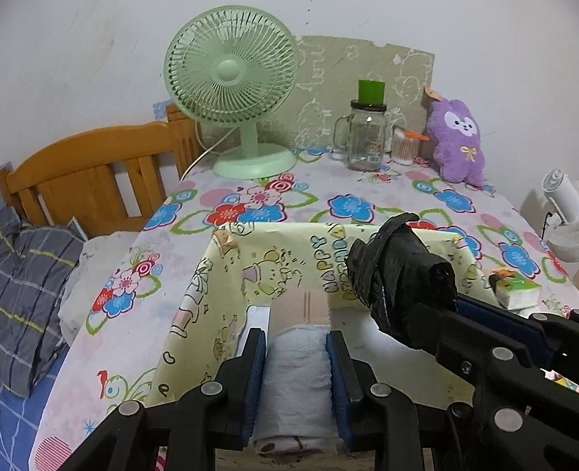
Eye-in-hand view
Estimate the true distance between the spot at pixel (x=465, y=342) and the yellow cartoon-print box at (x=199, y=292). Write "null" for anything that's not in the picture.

About 0.141 meters

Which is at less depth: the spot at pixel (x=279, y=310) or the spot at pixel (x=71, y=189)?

The spot at pixel (x=279, y=310)

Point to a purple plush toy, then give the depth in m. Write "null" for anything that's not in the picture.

(x=459, y=141), 0.499 meters

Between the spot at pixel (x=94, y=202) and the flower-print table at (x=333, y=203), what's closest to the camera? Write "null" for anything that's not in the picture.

The flower-print table at (x=333, y=203)

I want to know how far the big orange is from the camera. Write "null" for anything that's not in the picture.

null

